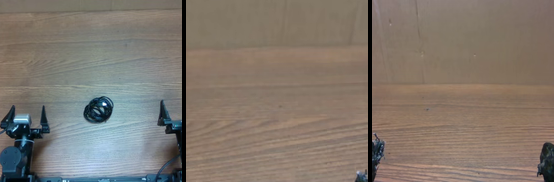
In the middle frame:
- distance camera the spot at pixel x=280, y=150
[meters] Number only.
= 0.363
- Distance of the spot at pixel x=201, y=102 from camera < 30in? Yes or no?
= yes
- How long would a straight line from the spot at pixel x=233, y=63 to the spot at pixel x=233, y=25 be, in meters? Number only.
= 0.093
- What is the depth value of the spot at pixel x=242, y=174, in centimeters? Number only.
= 32.3
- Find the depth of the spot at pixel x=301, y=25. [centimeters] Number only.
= 63.2
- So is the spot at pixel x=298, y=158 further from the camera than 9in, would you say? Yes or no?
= yes
